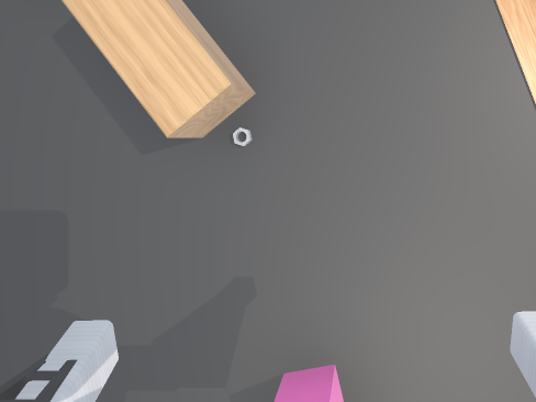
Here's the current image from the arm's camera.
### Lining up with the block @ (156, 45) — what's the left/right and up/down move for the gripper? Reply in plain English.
To center the block @ (156, 45) on the tool axis, the gripper moves 0.078 metres to the left and 0.056 metres up.

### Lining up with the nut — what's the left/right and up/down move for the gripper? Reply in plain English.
To center the nut on the tool axis, the gripper moves 0.046 metres to the left and 0.000 metres up.

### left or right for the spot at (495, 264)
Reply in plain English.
With the gripper as reference, the spot at (495, 264) sits to the right.

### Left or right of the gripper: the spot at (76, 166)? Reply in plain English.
To center on the spot at (76, 166), the arm must translate left.

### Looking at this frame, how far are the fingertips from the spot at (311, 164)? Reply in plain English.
The distance separating the spot at (311, 164) from the fingertips is 0.169 metres.

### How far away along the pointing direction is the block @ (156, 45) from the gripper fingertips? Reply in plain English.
The along-axis distance from the fingertips to the block @ (156, 45) works out to 0.141 metres.

